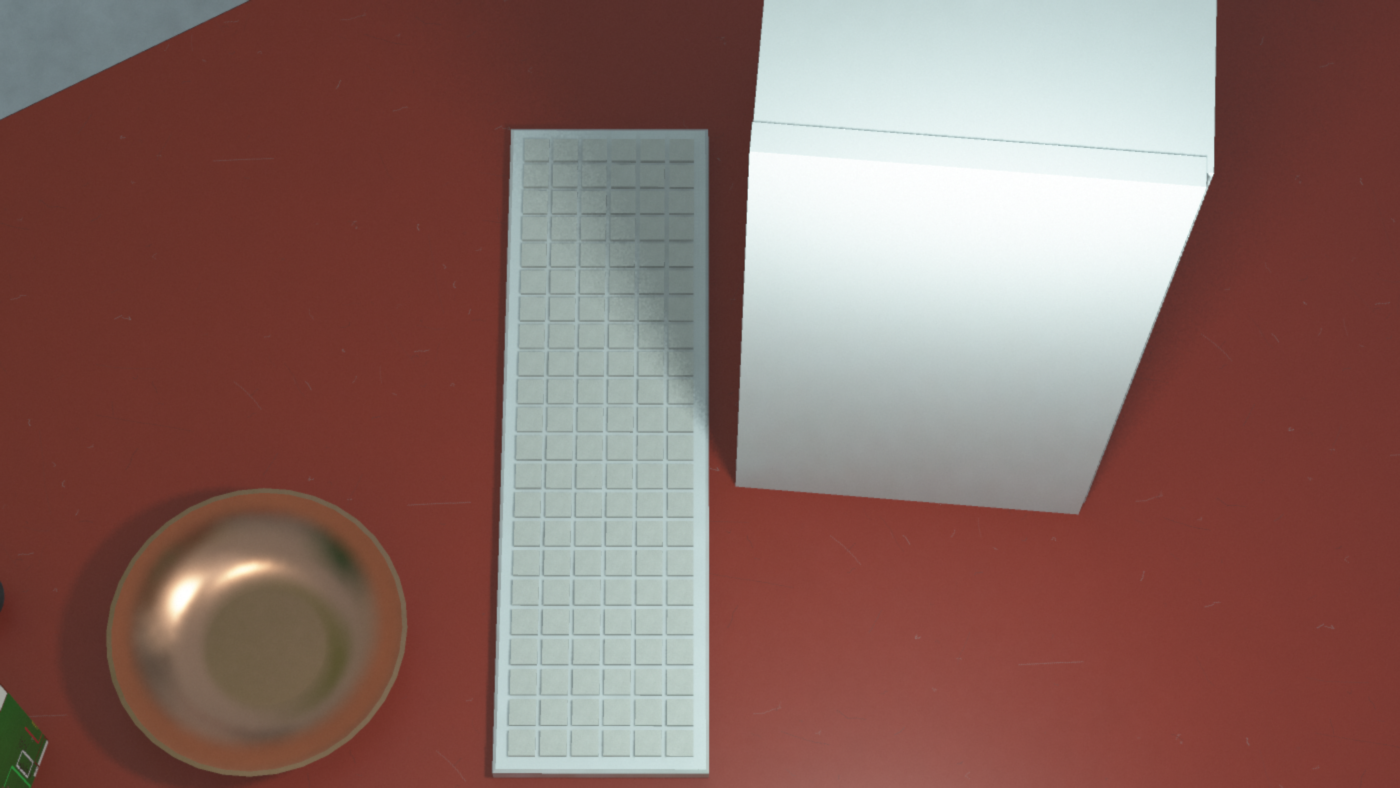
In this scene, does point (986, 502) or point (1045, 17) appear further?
point (986, 502)

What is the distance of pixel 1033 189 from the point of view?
4.279 ft

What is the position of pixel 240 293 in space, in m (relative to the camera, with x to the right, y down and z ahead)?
(-0.298, -0.065, 1.768)

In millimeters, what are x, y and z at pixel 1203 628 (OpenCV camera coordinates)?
(311, 145, 1684)

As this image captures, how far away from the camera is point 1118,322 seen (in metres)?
1.44

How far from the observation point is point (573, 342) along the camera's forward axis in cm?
173.7

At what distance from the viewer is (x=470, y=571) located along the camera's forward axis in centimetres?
169.7

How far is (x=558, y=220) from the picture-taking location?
1770 mm

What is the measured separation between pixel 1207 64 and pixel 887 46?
154 mm

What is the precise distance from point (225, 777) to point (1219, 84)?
31.19 inches

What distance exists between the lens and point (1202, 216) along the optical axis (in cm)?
179.1

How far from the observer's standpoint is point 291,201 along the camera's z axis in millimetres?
1793

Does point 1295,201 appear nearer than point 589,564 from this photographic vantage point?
No

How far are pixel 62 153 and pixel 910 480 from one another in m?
0.60

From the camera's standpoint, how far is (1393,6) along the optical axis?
1.85 metres

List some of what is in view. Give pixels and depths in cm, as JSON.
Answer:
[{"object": "keyboard", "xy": [605, 458], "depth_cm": 171.1}]

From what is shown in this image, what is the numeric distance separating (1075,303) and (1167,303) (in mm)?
363

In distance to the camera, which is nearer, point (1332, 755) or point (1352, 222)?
point (1332, 755)
